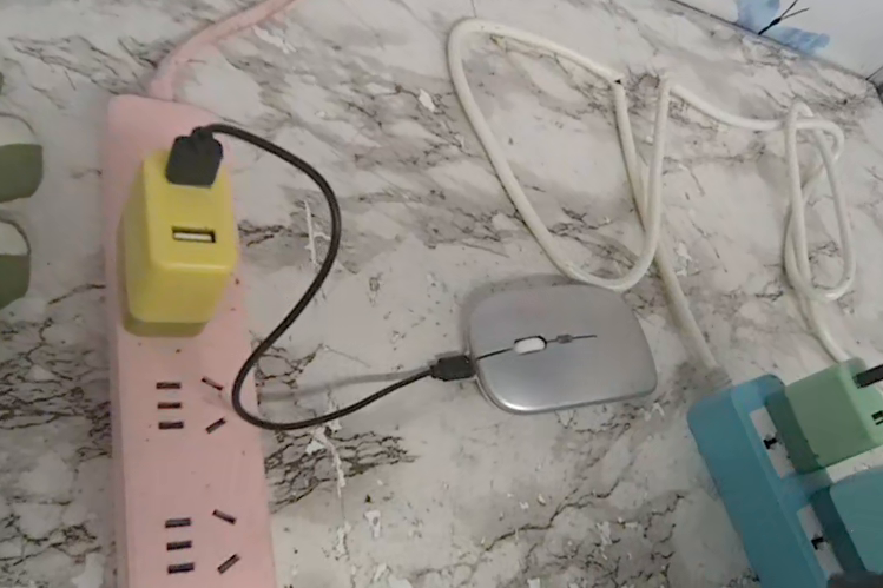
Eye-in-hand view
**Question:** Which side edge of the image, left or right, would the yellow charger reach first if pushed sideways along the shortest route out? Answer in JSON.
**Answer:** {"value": "left"}

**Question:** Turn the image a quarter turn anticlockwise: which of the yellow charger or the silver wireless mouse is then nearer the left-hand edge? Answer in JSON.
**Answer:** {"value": "the yellow charger"}

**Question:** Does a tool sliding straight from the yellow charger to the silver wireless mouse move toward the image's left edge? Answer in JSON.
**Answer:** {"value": "no"}

